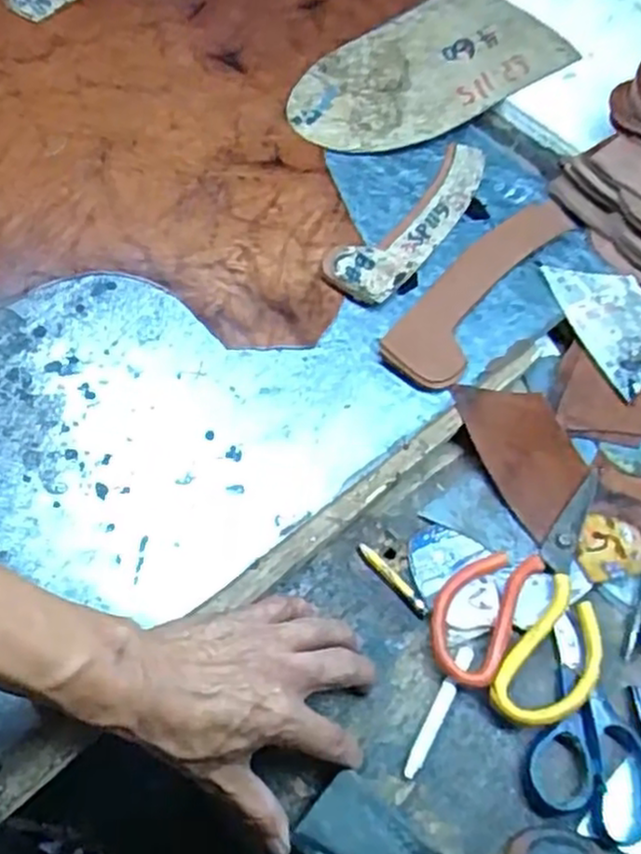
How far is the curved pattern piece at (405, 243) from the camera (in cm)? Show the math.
Opposite edges: (335, 288), (483, 154)
True size across the line of sight ≈ 16.7 cm
Apparent size = sqrt((483 - 335)^2 + (288 - 154)^2) = 200 px
Focal length ≈ 740 px
Distance = focal length * true size / apparent size = 740 * 16.7 / 200 = 61.8 cm
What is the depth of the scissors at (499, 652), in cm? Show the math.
Opposite edges: (585, 479), (585, 704)
True size across the line of sight ≈ 14.6 cm
Apparent size = 704 - 479 = 225 px
Distance = focal length * true size / apparent size = 740 * 14.6 / 225 = 48.0 cm
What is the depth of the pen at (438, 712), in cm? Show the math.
Opposite edges: (469, 645), (405, 780)
True size across the line of sight ≈ 9.0 cm
Apparent size = sqrt((469 - 405)^2 + (780 - 645)^2) = 149 px
Distance = focal length * true size / apparent size = 740 * 9.0 / 149 = 44.7 cm
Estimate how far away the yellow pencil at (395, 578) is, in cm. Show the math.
Opposite edges: (358, 544), (428, 615)
True size across the line of sight ≈ 6.6 cm
Apparent size = sqrt((428 - 358)^2 + (615 - 544)^2) = 100 px
Distance = focal length * true size / apparent size = 740 * 6.6 / 100 = 48.8 cm
